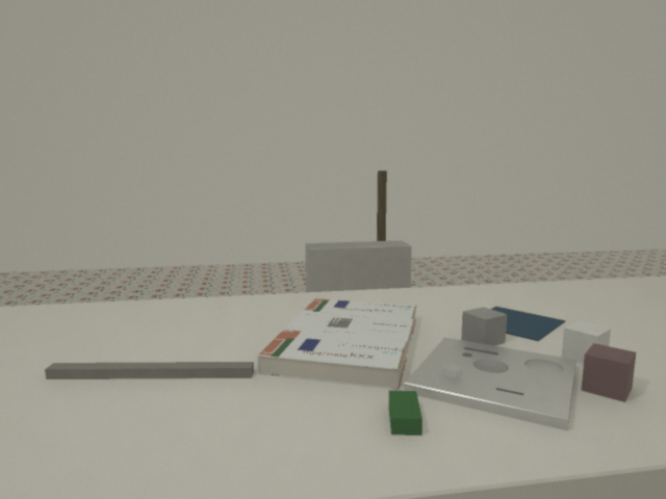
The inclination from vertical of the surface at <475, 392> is 89°.
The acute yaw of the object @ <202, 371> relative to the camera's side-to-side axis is 0°.
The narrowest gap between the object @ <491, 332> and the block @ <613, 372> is 5in.
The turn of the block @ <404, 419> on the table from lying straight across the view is 86°.
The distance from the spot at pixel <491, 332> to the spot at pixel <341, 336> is 8in.
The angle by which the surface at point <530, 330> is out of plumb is 90°.
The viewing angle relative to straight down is 80°.
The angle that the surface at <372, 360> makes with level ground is 0°.
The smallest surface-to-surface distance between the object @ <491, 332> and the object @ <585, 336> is 3in.
